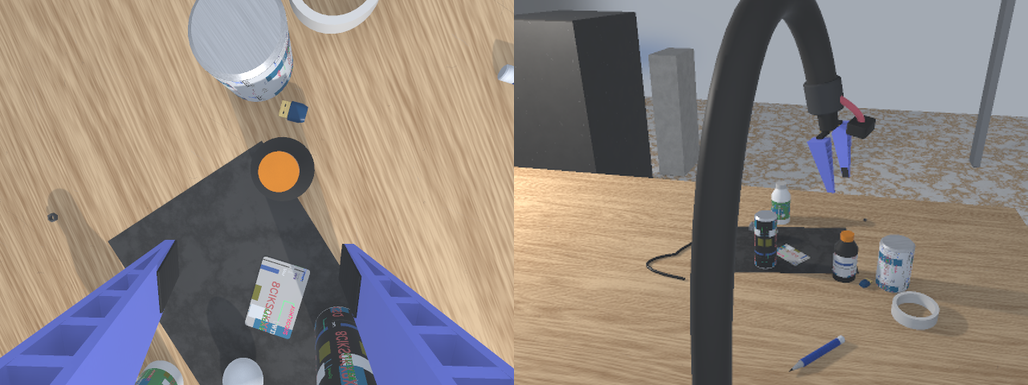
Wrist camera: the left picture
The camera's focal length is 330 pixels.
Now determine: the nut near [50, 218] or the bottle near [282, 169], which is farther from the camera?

The nut is further.

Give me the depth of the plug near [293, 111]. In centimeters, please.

It's 33.2cm away.

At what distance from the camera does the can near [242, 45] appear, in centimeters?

Roughly 23.7cm from the viewpoint.

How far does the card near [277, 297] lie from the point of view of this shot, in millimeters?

Around 370mm.

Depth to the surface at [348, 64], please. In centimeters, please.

About 33.0cm.

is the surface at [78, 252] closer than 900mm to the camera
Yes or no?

Yes

